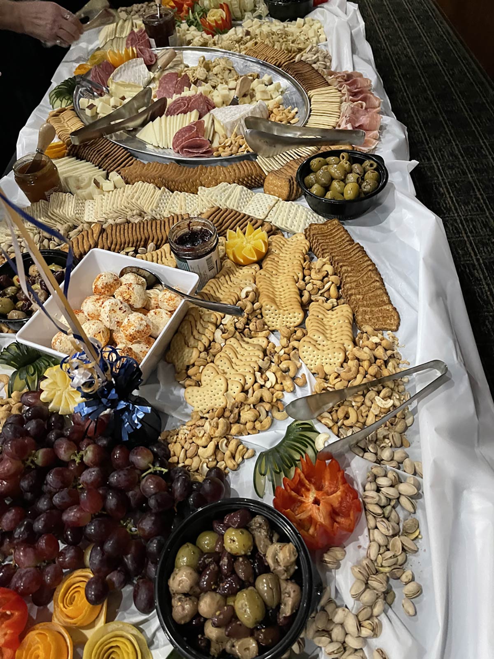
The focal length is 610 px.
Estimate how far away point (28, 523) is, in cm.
65.0
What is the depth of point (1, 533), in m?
0.657
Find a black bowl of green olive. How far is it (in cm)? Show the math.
Pixel: (342, 183)
Edge pixels: (298, 184), (387, 179)
Span in pixels = sqrt((387 - 298)**2 + (184 - 179)**2) = 89 px
Real span ~ 14.4 cm
Distance from the camera = focal length * real span / span in pixels = 610 * 14.4 / 89 = 98.7 cm
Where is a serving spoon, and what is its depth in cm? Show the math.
Pixel: (191, 298)
Edge pixels: (122, 268), (242, 314)
Span in pixels = sqrt((242 - 122)**2 + (314 - 268)**2) = 129 px
Real span ~ 17.7 cm
Distance from the camera = focal length * real span / span in pixels = 610 * 17.7 / 129 = 83.7 cm
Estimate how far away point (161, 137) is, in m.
1.190
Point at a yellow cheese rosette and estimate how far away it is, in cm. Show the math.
Pixel: (77, 607)
Edge pixels: (70, 573), (84, 641)
Span in pixels = sqrt((84 - 70)**2 + (641 - 573)**2) = 69 px
Real span ~ 7.1 cm
Distance from the camera = focal length * real span / span in pixels = 610 * 7.1 / 69 = 62.8 cm
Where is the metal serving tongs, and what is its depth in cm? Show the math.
Pixel: (341, 395)
Edge pixels: (292, 417), (446, 374)
Span in pixels = sqrt((446 - 292)**2 + (417 - 374)**2) = 160 px
Real span ~ 19.7 cm
Distance from the camera = focal length * real span / span in pixels = 610 * 19.7 / 160 = 75.1 cm
